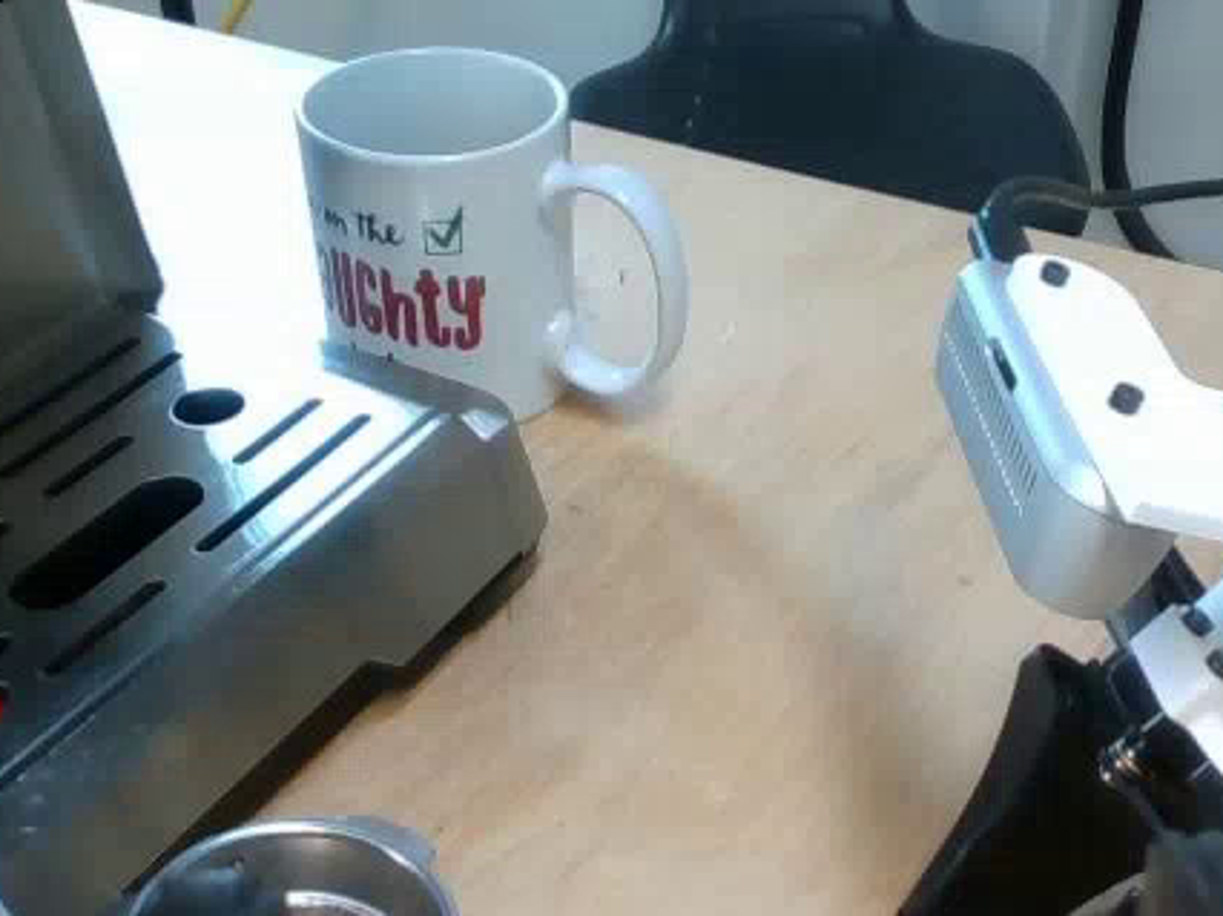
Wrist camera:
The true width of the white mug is 105 millimeters.
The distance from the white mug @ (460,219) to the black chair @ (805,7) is 767 millimeters.
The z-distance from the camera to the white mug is 502 millimeters.
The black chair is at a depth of 1193 millimeters.
